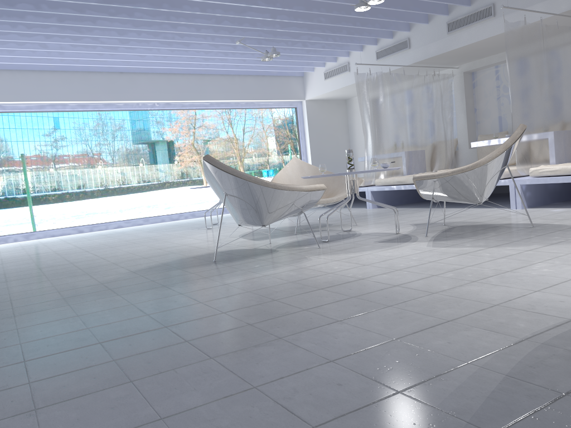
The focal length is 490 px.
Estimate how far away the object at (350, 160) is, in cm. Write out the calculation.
Opposite edges: (349, 149), (351, 171)
Real span ≈ 19.2 cm
Span in the image = √((351 - 349)² + (171 - 149)²) = 22 px
Depth = focal length × real span / span in the image = 490 × 19.2 / 22 = 427.6 cm
